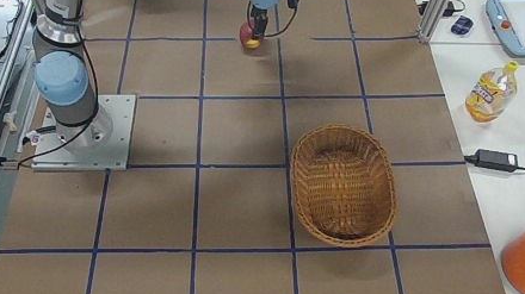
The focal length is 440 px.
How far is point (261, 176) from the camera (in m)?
1.162
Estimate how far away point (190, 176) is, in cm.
116.1
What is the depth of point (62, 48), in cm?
106.5
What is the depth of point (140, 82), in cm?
132.2
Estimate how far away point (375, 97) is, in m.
1.297
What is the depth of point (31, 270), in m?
1.036
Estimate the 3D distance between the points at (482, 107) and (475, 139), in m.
0.104
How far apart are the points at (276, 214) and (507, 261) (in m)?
0.590
